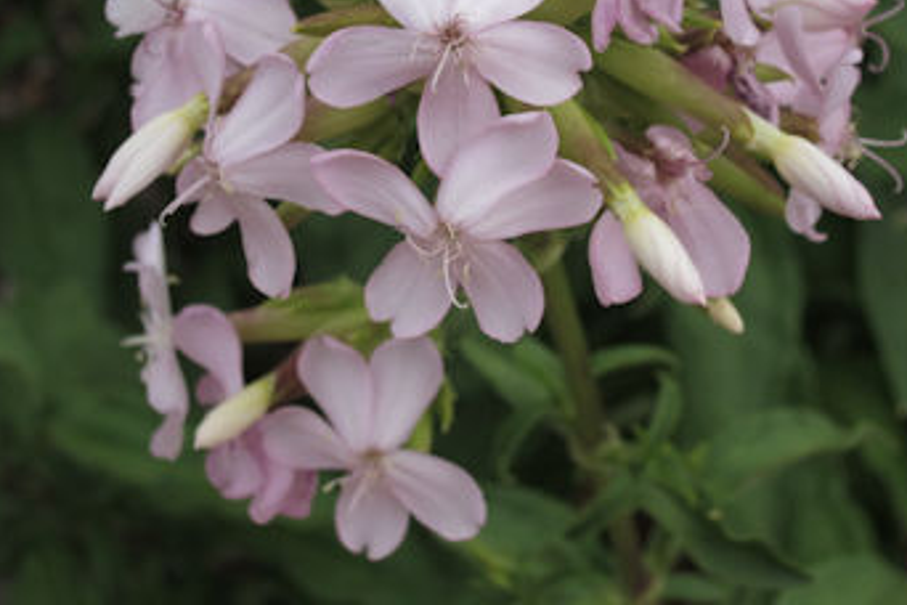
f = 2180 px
[INFO] the pale pink flower at <465, 226> width across: 0.021m
[INFO] point-to-point distance the pink-striped petal at <369, 65>–the pink petal at <542, 205>: 0.019m
[INFO] est. distance the narrow flower tube at <812, 171> to the pale pink flower at <465, 226>: 0.033m
